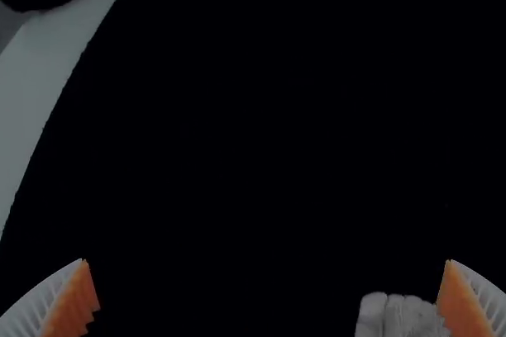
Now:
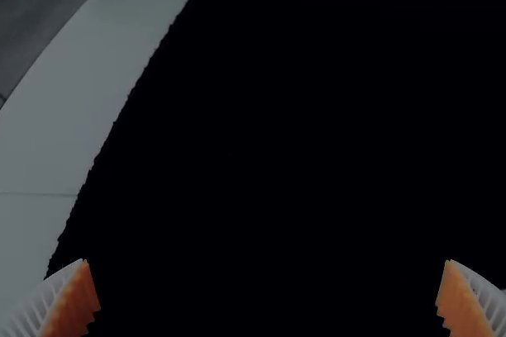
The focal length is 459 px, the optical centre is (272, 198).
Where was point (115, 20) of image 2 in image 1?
[37, 54]
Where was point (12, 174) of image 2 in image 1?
out of view
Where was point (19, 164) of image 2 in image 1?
out of view
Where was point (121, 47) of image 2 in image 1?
[42, 81]
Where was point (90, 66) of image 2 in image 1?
[14, 103]
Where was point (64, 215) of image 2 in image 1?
out of view
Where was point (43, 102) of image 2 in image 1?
out of view
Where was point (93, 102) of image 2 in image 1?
[16, 139]
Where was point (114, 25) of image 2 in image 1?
[36, 59]
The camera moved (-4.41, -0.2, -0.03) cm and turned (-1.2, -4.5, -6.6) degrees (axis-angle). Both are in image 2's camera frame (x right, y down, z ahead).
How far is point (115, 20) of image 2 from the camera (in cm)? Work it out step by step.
Same point in image 1: (37, 54)
Lens distortion: too large to triangulate
Depth ≈ 52.9 cm
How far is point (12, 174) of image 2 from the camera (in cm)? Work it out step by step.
Same point in image 1: out of view, so can't triangulate
Depth ≈ 36.7 cm
